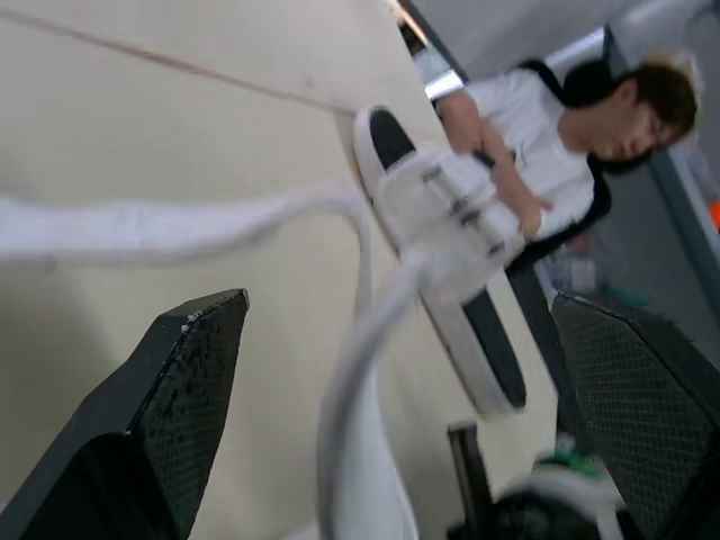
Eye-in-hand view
**Question:** From the camera, how far is point <224, 317>? Tell me briefly.
**Answer:** The camera is separated from point <224, 317> by 3.4 inches.

**Question:** Taking point <485, 477> as the closer one, how much farther is point <338, 81>? Tell me briefly.
**Answer:** The range offset of point <338, 81> beyond point <485, 477> is 4.7 inches.

**Question:** Tell me the distance from the camera to point <647, 81>. Tell me briefly.
**Answer:** The camera sees point <647, 81> at a depth of 39.6 inches.

**Question:** I wonder if point <477, 484> is further away from the camera than point <622, 158>. True or false?
**Answer:** False

